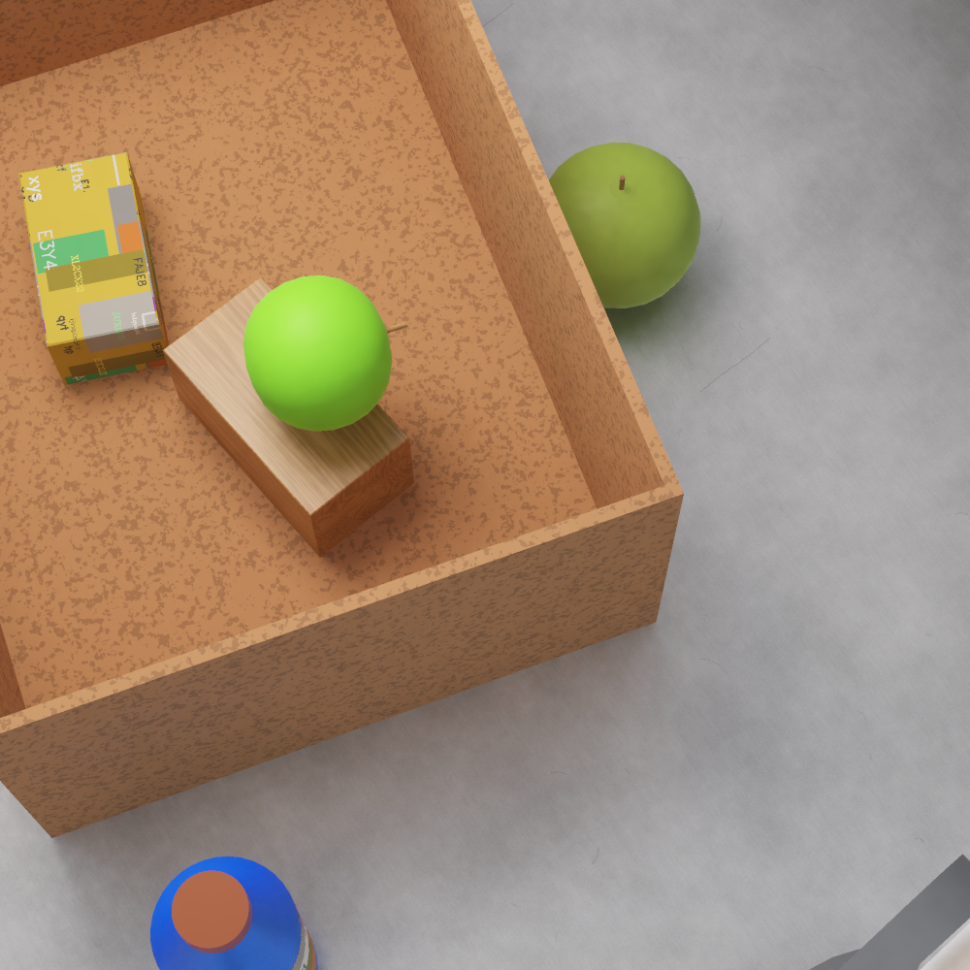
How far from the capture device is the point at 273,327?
957 mm

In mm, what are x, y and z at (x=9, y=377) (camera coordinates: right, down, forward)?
(-237, -53, 1085)

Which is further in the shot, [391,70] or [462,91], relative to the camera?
[391,70]

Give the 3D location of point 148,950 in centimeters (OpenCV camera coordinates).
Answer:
(-15.2, 21.0, 98.4)

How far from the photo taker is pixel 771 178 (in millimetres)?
1126

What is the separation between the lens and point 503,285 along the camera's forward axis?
110.2 centimetres

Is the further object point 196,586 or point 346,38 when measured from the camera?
point 346,38

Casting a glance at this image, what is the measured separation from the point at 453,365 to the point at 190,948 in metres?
0.349

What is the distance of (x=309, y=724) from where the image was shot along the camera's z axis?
0.986 metres

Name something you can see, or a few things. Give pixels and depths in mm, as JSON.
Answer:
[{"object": "bottle", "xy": [229, 921], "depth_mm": 839}]

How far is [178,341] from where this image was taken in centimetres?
102.7

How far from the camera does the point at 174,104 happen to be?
1142 mm

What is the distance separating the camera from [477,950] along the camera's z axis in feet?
3.225

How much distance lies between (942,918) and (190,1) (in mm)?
636

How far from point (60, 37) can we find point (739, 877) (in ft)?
1.796

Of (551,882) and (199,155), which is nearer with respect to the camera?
(551,882)

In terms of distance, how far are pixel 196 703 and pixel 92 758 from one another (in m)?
0.054

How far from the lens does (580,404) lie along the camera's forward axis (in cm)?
100.6
